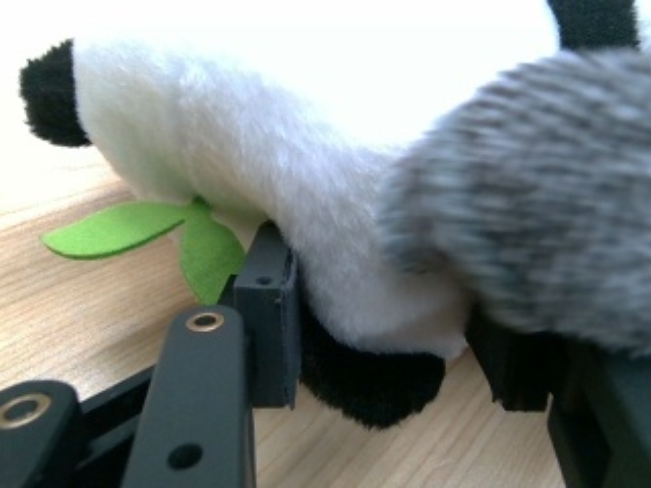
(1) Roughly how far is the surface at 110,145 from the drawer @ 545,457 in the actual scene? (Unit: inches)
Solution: Not in view
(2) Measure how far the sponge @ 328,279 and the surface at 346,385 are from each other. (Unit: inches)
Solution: No sponge visible
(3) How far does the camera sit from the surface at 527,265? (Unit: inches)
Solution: 2.5 in
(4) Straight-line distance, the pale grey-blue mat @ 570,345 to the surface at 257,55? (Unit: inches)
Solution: Not visible
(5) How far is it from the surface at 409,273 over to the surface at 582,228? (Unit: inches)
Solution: 1.1 in
